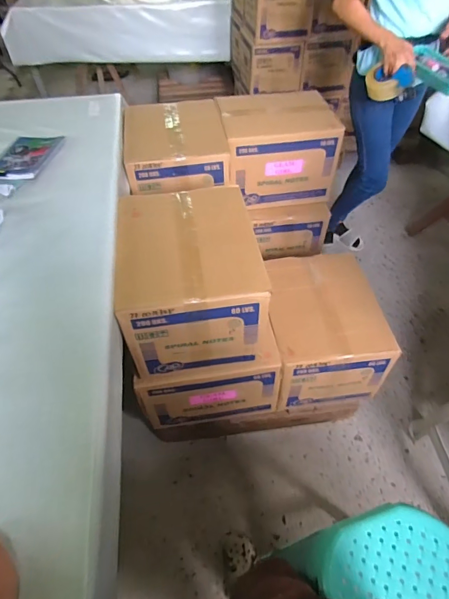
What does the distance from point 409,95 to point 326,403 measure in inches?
40.71

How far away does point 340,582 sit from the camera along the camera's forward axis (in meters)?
0.62

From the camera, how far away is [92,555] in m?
0.47

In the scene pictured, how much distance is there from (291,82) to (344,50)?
1.026 ft

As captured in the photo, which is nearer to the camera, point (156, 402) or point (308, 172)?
point (156, 402)

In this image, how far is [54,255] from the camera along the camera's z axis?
2.727 feet

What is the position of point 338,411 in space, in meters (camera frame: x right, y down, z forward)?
(0.401, 0.392, 1.308)

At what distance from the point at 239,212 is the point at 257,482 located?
904 millimetres

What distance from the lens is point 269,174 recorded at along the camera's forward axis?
1.36 meters

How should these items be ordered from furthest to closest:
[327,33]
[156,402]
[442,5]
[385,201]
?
[385,201] > [327,33] > [442,5] > [156,402]

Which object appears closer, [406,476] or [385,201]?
[406,476]

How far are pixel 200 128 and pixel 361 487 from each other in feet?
4.38

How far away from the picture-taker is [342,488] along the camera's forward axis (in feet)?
4.11

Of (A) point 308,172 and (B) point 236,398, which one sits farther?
(A) point 308,172

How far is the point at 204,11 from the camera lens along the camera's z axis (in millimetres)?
2261

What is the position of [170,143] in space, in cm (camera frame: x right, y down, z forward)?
(-17.8, -51.6, 123.7)

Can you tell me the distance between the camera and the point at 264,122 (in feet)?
4.38

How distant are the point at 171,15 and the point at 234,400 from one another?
232.7 centimetres

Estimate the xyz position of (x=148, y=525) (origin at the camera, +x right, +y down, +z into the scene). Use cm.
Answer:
(-24.5, 72.8, 120.0)

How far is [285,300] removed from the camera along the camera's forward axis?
114.9cm

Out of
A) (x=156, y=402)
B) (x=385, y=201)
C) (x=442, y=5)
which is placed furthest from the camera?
(x=385, y=201)

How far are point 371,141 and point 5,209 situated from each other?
1.27 metres

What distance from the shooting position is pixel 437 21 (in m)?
1.24
